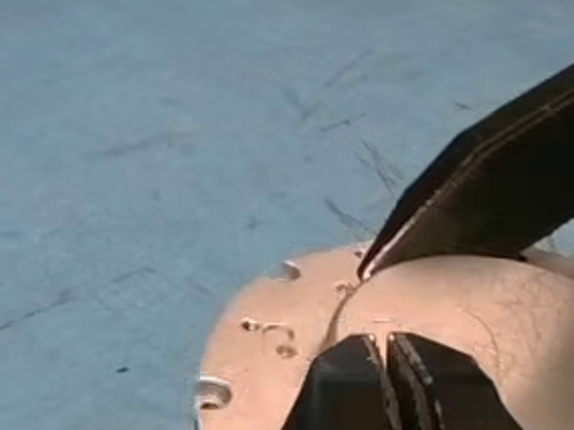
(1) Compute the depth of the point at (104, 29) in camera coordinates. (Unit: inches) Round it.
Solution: 12 in
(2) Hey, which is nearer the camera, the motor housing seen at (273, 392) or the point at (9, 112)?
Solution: the motor housing seen at (273, 392)
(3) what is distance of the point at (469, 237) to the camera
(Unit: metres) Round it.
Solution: 0.15 m
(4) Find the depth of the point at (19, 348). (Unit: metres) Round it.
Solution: 0.17 m
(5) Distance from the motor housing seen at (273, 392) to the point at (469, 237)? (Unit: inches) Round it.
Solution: 2 in
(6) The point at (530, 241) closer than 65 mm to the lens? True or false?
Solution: false
